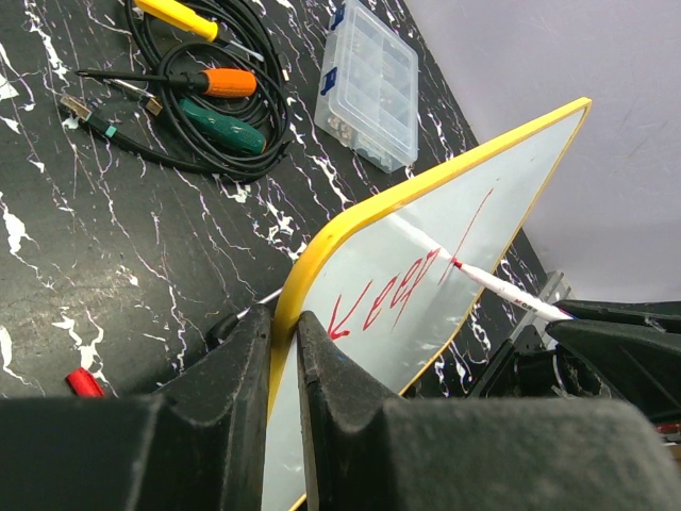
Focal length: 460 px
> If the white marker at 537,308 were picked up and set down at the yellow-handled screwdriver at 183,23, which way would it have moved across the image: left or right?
left
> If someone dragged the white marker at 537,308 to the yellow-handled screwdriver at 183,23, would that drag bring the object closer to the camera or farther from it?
farther
